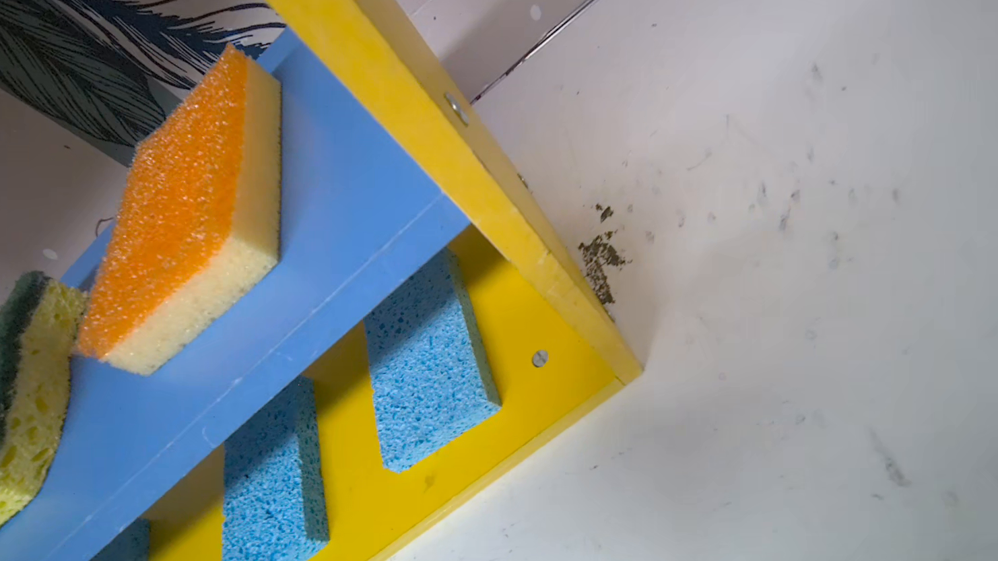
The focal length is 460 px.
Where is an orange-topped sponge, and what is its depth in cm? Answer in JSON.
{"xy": [193, 238], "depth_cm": 12.9}
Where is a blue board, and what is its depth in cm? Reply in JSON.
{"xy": [368, 218], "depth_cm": 12.9}
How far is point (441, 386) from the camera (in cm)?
25.6
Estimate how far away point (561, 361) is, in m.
0.240
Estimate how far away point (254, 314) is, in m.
0.140
